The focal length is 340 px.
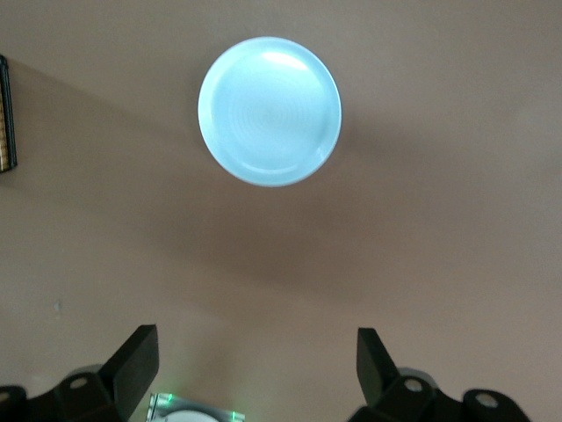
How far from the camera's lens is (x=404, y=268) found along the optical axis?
1.747 feet

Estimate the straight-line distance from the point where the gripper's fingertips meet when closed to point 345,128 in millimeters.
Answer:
350

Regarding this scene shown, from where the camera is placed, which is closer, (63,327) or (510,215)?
(510,215)

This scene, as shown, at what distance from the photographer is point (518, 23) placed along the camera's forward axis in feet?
1.289

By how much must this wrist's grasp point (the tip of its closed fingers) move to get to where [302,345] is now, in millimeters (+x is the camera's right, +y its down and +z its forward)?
(46, 181, 447)

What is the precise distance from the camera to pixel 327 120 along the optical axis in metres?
0.447

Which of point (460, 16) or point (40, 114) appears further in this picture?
point (40, 114)

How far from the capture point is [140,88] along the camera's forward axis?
0.451 metres

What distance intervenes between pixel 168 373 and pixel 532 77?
2.492ft

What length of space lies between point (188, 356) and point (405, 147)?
0.531 m

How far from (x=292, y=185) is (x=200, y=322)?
12.08 inches

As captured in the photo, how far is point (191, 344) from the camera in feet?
2.058

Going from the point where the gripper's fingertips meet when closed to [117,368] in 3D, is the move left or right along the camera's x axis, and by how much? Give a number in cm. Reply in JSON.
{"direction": "left", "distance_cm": 4.6}

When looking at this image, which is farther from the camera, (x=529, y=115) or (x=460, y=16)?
(x=529, y=115)

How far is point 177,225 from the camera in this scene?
0.529m

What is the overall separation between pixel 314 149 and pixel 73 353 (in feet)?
2.017

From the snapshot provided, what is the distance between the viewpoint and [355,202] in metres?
0.494

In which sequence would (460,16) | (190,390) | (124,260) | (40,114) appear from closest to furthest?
1. (460,16)
2. (40,114)
3. (124,260)
4. (190,390)

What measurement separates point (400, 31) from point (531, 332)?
0.528m

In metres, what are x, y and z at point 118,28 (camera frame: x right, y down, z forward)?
(-0.207, -0.231, 0.424)

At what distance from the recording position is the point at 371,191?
0.486 m

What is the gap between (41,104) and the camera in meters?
0.468

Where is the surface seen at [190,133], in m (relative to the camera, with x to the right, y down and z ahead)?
(-0.129, -0.110, 0.471)

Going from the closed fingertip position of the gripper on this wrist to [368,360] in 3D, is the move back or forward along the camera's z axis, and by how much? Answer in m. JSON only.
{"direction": "back", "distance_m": 0.035}

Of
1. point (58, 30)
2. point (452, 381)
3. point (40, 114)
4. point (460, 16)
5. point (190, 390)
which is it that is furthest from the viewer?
point (190, 390)

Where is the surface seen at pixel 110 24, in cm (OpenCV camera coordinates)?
(-21.7, -23.6, 42.2)

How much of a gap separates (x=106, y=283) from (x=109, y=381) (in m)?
0.539
